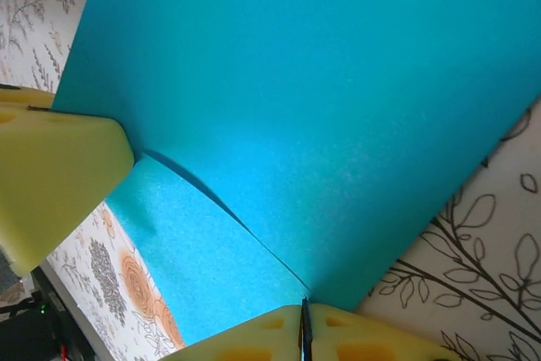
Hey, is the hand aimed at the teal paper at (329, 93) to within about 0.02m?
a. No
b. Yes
a

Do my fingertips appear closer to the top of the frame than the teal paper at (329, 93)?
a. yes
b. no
b

